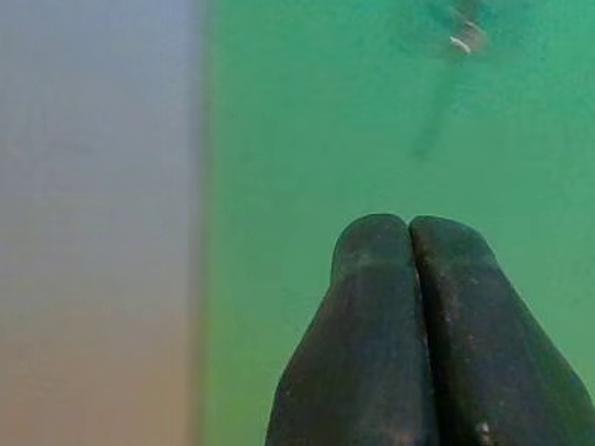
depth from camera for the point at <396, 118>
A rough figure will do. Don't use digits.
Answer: two hundred sixty millimetres
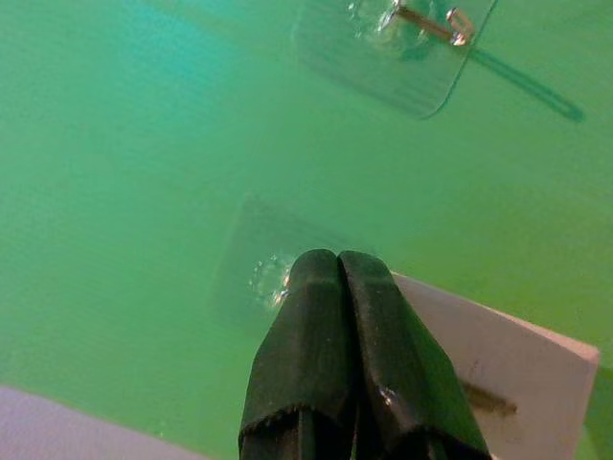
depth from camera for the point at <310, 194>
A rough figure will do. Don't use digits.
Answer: one hundred fifty-four millimetres
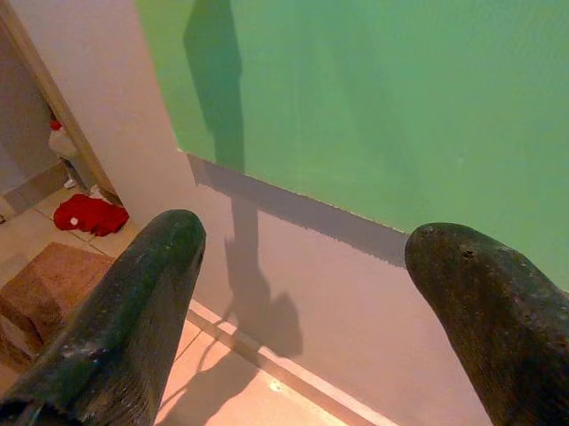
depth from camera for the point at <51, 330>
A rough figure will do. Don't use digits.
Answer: eight hundred ninety-one millimetres
